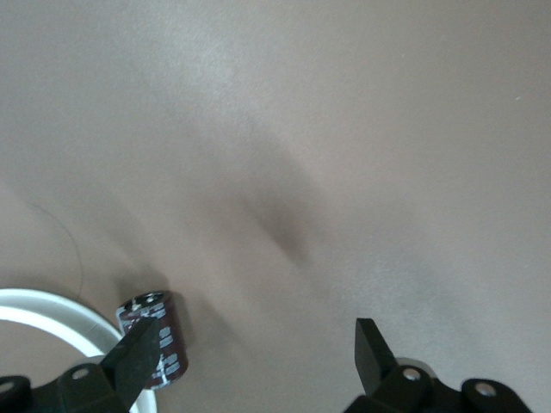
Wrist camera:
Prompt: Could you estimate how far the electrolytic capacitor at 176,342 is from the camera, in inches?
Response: Around 7.3 inches

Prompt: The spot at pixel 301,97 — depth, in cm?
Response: Around 18.5 centimeters

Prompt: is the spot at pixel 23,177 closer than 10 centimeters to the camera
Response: No

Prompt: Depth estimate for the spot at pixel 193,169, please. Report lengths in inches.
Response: Around 7.5 inches

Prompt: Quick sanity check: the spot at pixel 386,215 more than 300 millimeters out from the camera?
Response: No

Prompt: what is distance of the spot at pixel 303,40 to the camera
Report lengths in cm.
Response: Around 18.0 centimeters

